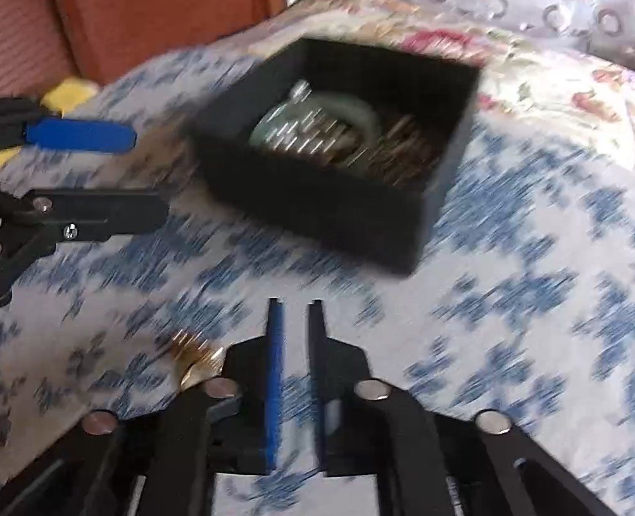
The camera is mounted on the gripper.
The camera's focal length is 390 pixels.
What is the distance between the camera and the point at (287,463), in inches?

The depth is 5 inches.

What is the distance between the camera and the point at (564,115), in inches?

The depth is 29 inches.

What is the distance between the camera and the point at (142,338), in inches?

The depth is 7 inches.

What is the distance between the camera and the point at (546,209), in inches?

The depth is 8 inches.

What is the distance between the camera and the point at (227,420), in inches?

The depth is 3 inches.

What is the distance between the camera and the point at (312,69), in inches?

The depth is 10 inches.

